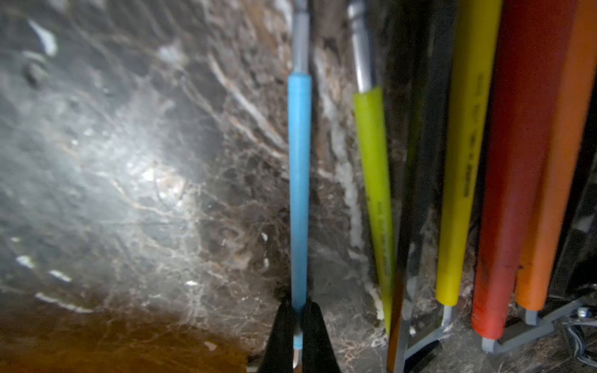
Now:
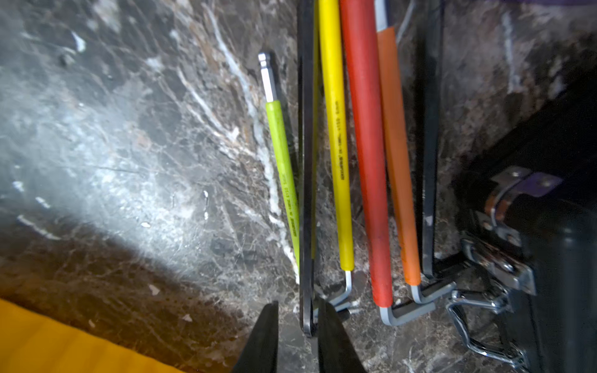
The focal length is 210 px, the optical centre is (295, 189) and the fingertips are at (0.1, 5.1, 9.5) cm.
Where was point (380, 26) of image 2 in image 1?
out of view
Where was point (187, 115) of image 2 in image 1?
[231, 133]
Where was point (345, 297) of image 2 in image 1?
[439, 331]
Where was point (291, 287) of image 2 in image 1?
[370, 323]
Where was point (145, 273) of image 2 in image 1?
[198, 332]
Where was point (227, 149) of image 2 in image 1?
[291, 174]
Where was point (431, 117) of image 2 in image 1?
out of view
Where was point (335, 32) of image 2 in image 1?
out of view
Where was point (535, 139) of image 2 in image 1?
out of view
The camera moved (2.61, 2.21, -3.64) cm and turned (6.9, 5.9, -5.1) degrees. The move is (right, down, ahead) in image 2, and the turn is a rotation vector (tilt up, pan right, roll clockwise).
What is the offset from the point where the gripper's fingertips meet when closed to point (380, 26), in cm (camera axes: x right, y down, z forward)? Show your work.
Same point in image 1: out of view, so can't triangulate
Estimated depth ~ 9.3 cm
Right of the camera ~ 3.8 cm
Down from the camera ~ -6.8 cm
From the fingertips = (right, down, depth) - fingertips = (3.8, -6.8, 9.3) - (0.1, 5.1, 9.5) = (3.7, -11.9, -0.2) cm
Between the fingers? no
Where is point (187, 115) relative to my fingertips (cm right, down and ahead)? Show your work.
Same point in image 1: (231, 133)
Lens distortion: small
With the camera's turn undone = (231, 133) rotated by (-6.9, -5.9, 5.1) degrees = (213, 151)
Parallax in y = 151 - 115 = 36 px
Pixels from centre = 151 - 189 = -38 px
Depth = (focal length * move down - pixels from centre * move ahead) / parallax = (210 * 2.21 - (-38) * (-3.64)) / 36 = (464.1 - 138.32) / 36 = 325.78 / 36 = 9.0 cm
Right of the camera ~ -4.7 cm
Down from the camera ~ -3.0 cm
From the fingertips = (right, down, depth) - fingertips = (-4.7, -3.0, 9.0) - (0.1, 5.1, 9.5) = (-4.8, -8.1, -0.5) cm
Between the fingers? no
